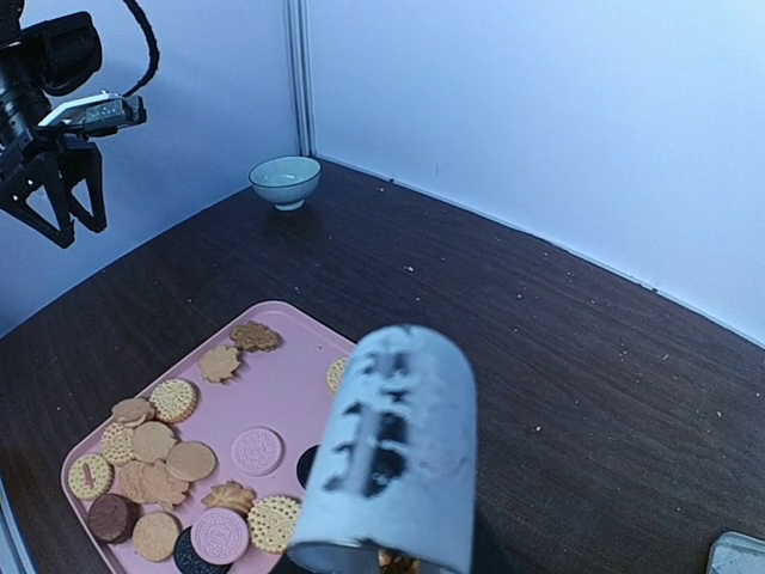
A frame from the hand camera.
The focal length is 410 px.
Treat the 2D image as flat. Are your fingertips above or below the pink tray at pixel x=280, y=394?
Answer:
Below.
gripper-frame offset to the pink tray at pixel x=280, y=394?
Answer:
Left: 4.0 inches / down: 5.9 inches / forward: 8.8 inches.
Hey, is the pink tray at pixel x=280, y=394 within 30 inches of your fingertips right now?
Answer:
Yes.
